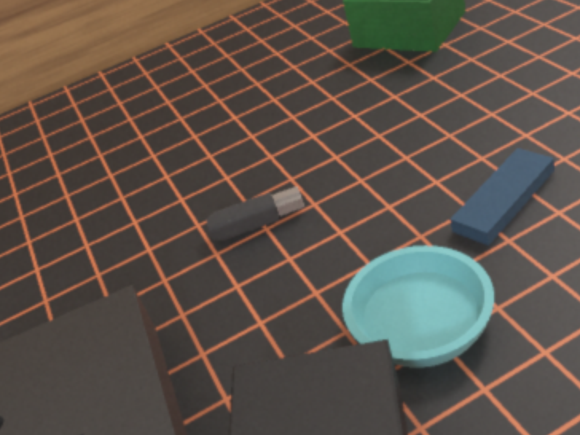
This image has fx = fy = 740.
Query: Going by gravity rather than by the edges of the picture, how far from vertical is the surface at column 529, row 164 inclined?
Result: 90 degrees
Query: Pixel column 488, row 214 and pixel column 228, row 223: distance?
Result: 136mm
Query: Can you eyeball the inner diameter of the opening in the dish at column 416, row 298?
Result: 58mm
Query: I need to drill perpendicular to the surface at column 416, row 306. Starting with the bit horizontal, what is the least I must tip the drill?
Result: 90 degrees
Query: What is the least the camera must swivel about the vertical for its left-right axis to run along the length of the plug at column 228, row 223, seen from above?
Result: 15 degrees
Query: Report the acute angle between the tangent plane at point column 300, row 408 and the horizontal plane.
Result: 0 degrees
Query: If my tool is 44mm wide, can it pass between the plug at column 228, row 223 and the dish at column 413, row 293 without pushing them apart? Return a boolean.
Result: True
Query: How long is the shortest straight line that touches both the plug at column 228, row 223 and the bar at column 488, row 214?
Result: 83mm
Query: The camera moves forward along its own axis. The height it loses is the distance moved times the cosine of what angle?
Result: 51 degrees
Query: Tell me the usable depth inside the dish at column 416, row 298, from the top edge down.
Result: 10mm
